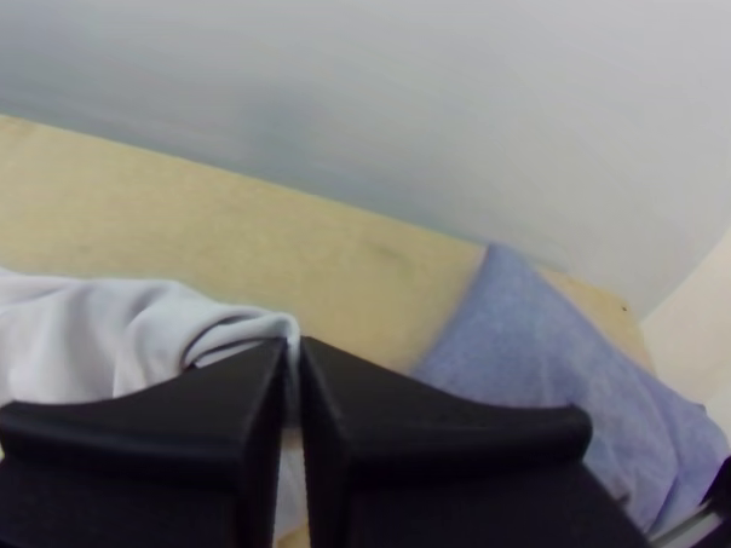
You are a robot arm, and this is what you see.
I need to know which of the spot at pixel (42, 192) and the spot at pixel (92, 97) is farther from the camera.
the spot at pixel (92, 97)

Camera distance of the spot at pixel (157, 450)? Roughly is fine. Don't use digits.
four centimetres

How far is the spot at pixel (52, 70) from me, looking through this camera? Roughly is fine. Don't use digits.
thirty-one centimetres

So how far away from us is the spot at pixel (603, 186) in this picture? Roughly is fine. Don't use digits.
forty-five centimetres

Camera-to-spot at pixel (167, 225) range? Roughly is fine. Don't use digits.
twenty-three centimetres

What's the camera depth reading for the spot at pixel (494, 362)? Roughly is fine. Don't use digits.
twenty-two centimetres

